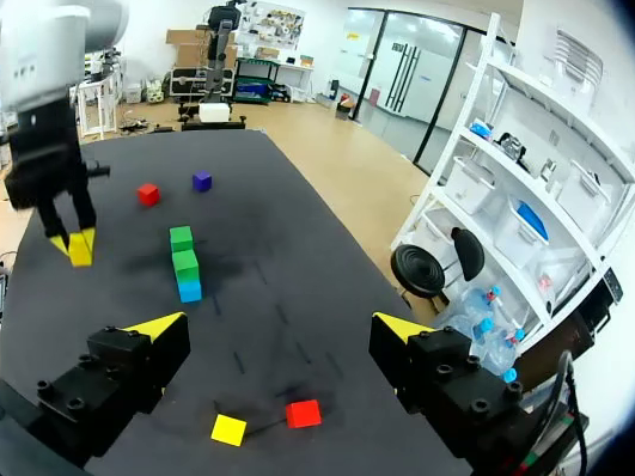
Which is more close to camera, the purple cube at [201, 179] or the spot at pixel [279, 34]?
the purple cube at [201, 179]
